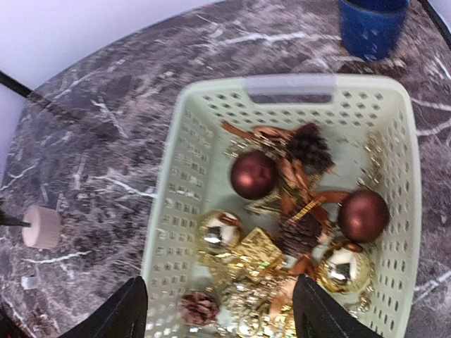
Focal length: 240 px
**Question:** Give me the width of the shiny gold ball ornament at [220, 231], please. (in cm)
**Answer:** 4.0 centimeters

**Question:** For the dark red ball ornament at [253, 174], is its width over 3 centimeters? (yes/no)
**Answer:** yes

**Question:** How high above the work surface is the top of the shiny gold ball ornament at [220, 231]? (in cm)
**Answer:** 4.1 centimeters

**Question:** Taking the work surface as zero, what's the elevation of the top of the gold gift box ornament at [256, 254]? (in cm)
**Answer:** 4.0 centimeters

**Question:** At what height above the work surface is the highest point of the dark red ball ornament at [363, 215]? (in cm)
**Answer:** 4.3 centimeters

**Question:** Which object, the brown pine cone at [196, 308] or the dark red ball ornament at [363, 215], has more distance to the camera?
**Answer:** the brown pine cone

